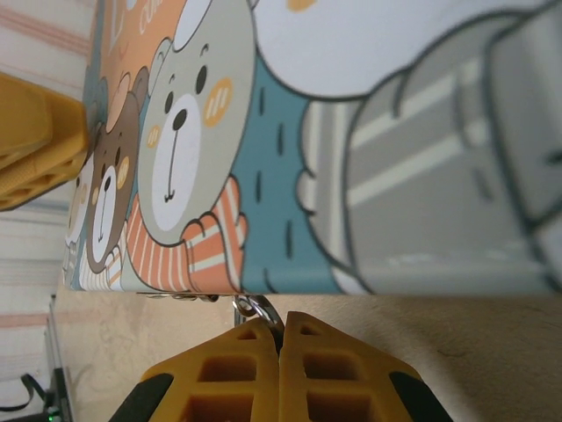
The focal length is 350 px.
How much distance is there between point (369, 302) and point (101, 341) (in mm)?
334

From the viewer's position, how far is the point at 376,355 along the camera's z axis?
0.231ft

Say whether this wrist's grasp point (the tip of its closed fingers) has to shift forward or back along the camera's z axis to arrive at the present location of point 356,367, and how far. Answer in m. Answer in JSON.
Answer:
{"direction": "back", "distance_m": 0.025}

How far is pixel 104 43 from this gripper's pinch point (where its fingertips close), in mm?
118

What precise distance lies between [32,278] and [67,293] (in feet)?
0.58

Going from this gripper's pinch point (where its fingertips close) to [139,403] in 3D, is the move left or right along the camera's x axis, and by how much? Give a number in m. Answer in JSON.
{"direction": "left", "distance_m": 0.023}

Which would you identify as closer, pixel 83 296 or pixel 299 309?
pixel 299 309

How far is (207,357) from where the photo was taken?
0.232ft

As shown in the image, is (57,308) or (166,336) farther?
(57,308)

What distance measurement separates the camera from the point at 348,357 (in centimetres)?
7.1

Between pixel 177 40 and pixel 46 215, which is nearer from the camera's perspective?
pixel 177 40

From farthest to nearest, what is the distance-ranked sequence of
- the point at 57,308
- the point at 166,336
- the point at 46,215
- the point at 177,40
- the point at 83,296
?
1. the point at 46,215
2. the point at 57,308
3. the point at 83,296
4. the point at 166,336
5. the point at 177,40

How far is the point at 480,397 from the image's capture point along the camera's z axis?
82 mm

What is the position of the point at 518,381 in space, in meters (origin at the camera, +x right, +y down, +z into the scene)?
(0.054, 0.039, 0.077)

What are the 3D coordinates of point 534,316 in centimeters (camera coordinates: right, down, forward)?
(5.7, 2.4, 7.6)

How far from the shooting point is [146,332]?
257 mm

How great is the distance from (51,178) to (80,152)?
0.082ft

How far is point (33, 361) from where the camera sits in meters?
0.68

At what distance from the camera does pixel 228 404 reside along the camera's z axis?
0.06m

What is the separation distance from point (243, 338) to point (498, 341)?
6.0 centimetres

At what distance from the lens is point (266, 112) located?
4.3 cm

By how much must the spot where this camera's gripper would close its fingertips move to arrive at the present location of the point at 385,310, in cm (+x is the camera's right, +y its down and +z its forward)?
(3.2, -0.3, 1.1)

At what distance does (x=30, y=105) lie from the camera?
95 millimetres

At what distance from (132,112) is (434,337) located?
0.10 m

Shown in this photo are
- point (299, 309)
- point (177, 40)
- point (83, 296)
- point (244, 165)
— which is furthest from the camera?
point (83, 296)

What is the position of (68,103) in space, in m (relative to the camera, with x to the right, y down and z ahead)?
(-0.068, -0.034, 0.111)
